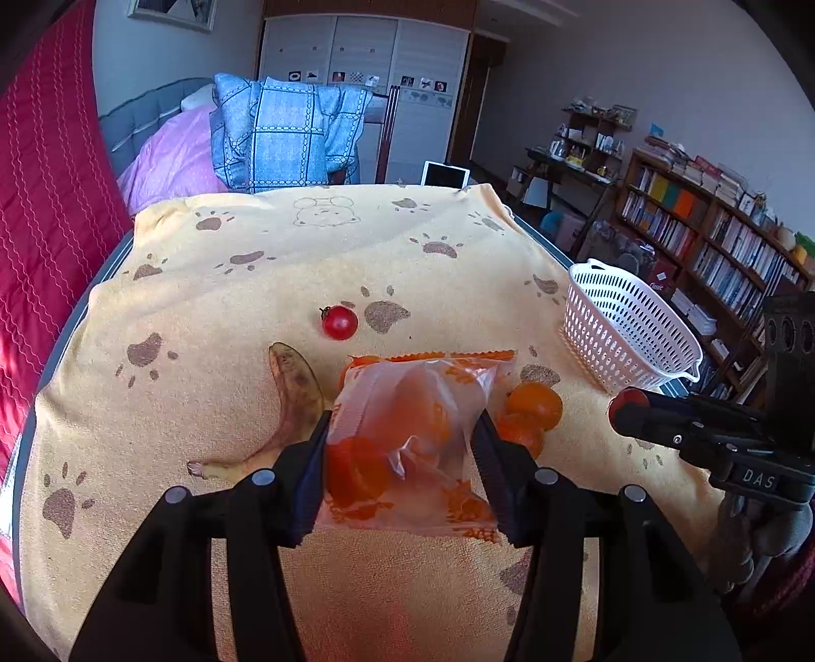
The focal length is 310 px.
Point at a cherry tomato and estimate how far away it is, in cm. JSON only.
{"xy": [339, 323], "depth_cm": 25.1}
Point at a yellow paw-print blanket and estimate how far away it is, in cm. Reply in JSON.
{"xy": [255, 285], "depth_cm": 28.2}
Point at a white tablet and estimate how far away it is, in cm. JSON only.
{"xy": [446, 173], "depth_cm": 137.0}
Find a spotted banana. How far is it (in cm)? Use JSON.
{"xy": [296, 392], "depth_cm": 19.1}
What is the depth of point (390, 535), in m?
0.155
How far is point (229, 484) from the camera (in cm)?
15.8
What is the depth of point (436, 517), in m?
0.088
